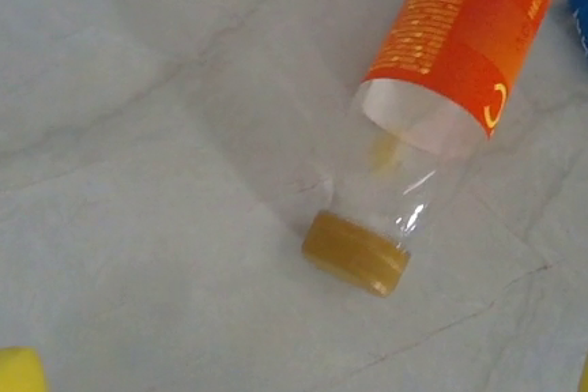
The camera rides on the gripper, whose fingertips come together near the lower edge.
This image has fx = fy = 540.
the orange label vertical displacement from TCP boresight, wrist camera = 3.7 centimetres up
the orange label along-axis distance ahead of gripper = 14.3 centimetres
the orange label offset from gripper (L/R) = 6.3 centimetres right
